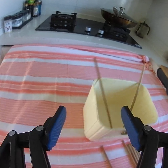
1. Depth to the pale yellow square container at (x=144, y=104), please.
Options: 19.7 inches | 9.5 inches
9.5 inches
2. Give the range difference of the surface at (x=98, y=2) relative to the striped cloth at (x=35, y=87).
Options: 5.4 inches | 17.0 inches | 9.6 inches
17.0 inches
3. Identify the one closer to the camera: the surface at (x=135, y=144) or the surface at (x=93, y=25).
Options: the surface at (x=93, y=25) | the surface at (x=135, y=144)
the surface at (x=135, y=144)
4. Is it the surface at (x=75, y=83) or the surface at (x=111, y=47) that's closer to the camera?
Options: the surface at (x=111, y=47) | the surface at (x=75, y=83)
the surface at (x=75, y=83)
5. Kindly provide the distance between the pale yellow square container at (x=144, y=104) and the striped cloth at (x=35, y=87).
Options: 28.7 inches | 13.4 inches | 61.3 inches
13.4 inches
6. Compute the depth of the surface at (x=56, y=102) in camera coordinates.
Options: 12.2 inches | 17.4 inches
12.2 inches
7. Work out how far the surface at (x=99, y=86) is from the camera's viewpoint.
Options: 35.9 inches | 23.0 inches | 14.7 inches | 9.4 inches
9.4 inches
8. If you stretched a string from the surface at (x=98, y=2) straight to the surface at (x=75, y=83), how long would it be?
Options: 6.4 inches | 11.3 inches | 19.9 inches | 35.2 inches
35.2 inches
